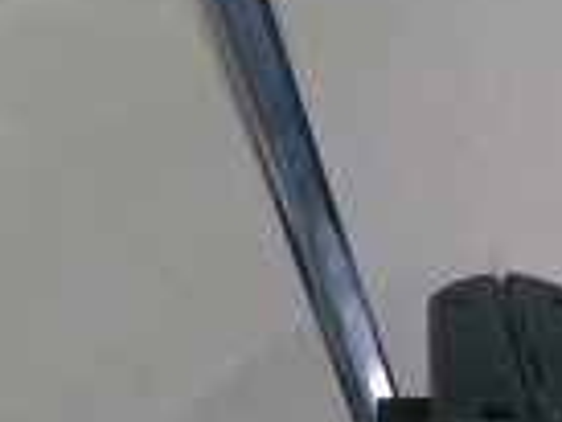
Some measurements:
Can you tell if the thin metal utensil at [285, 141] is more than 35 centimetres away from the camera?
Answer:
nope
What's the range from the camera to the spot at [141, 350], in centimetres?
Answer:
12.9 centimetres
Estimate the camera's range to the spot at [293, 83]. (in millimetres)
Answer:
149 millimetres
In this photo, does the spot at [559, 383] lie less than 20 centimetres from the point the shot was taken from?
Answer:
yep
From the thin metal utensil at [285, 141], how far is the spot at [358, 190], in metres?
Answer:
0.015 metres
